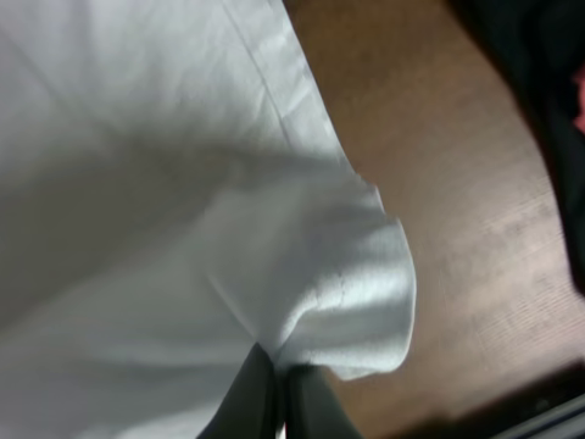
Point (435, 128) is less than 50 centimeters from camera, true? yes
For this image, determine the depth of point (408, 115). 25.8 centimeters
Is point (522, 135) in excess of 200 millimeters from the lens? yes
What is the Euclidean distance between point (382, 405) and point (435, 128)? 20.3 centimeters
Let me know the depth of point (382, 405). 29.7 centimeters
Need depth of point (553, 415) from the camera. 28.1 centimeters
